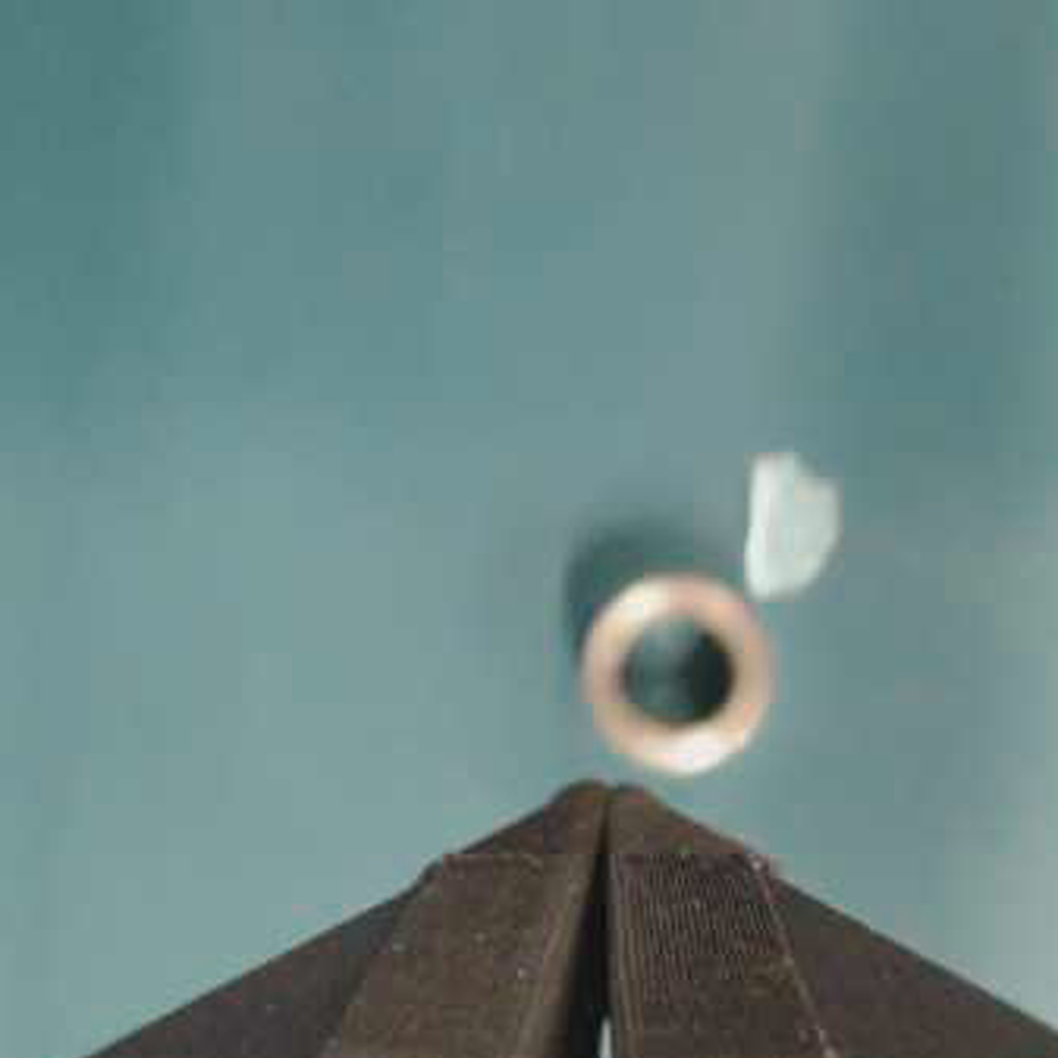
object length the pale tape scrap: 1.8cm
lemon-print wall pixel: no lemon-print wall in view
washer pixel: (679,667)
